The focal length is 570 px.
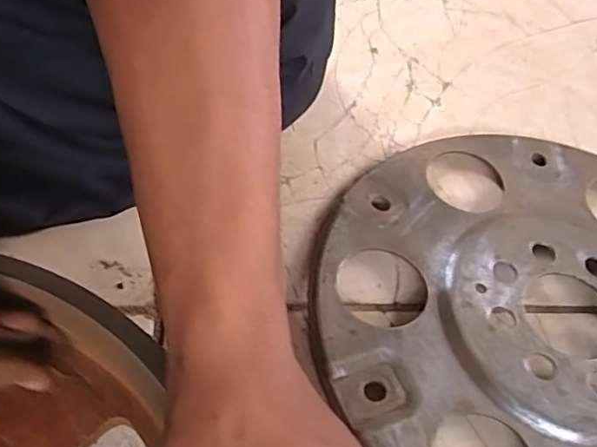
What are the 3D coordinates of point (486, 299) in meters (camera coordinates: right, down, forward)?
(0.097, 0.041, 0.303)

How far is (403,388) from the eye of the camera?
0.270 metres

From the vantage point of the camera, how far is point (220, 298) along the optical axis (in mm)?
179

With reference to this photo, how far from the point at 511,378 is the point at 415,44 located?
0.269m

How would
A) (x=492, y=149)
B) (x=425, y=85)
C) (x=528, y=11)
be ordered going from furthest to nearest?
(x=528, y=11) > (x=425, y=85) > (x=492, y=149)

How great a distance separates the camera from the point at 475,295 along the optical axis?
0.303 m

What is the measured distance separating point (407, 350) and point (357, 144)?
0.492 ft

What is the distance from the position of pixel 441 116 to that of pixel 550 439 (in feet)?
0.741

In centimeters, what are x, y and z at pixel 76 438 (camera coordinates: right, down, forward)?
(-9.3, 9.0, 22.1)

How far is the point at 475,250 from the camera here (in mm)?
322

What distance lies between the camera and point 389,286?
0.317 m

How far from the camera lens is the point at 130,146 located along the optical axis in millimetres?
207

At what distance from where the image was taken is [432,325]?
0.960 ft

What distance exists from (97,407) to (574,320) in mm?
254

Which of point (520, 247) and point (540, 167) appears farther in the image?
point (540, 167)

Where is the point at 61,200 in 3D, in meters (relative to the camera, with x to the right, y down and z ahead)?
(-0.131, -0.012, 0.304)

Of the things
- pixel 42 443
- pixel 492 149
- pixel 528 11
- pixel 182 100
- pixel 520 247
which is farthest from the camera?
pixel 528 11

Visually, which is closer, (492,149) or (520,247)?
(520,247)

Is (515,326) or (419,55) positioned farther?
(419,55)

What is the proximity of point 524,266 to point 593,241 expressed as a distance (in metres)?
0.054

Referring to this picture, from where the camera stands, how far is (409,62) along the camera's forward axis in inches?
17.09

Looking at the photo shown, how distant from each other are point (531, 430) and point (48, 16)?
0.930 ft

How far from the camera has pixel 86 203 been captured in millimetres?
310
